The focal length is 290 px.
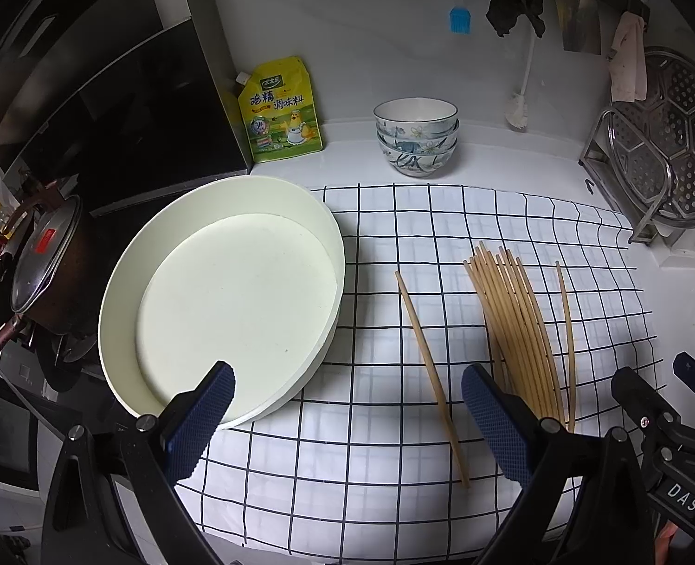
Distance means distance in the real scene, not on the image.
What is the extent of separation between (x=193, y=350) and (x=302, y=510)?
0.640ft

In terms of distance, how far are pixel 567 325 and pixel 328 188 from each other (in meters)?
0.357

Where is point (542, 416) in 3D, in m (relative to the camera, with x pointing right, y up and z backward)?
(0.195, -0.134, -0.212)

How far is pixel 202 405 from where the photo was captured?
80 millimetres

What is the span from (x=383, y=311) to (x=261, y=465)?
20.1 centimetres

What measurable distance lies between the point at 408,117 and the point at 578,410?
1.474 ft

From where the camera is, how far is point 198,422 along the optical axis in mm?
75

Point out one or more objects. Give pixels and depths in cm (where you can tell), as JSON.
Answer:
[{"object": "round cream tray", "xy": [228, 308], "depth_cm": 28.8}, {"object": "lidded pot", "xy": [43, 270]}]

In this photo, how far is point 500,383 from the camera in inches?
9.47

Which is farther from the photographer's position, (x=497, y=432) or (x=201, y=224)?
(x=201, y=224)

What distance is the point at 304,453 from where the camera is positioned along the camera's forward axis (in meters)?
0.227

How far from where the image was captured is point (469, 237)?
33.3 centimetres

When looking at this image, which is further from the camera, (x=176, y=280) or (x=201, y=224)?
(x=201, y=224)

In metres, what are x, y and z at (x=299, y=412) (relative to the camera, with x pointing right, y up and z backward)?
(-0.046, -0.124, -0.249)

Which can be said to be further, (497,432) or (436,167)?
(436,167)

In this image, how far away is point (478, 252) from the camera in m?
0.318

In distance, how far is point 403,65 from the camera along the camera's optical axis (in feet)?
1.136

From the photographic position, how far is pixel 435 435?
8.87 inches
